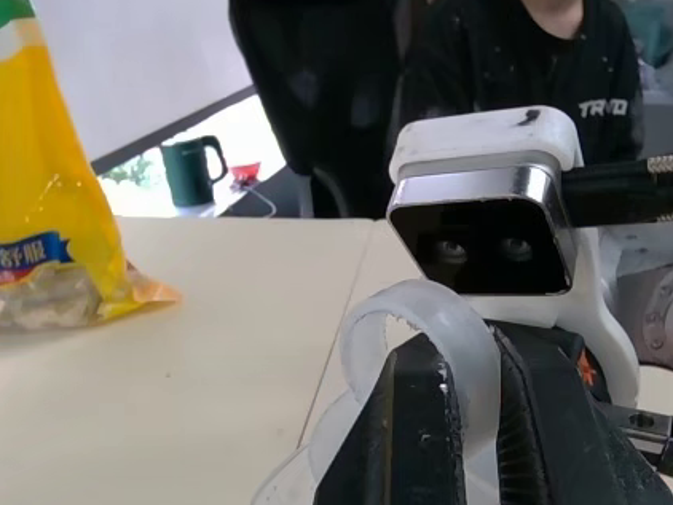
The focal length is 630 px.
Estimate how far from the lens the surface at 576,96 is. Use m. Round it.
0.93 m

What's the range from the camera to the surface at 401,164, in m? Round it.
0.15 m

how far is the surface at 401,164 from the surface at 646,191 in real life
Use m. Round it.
0.06 m

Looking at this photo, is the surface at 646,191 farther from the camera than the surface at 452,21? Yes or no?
No

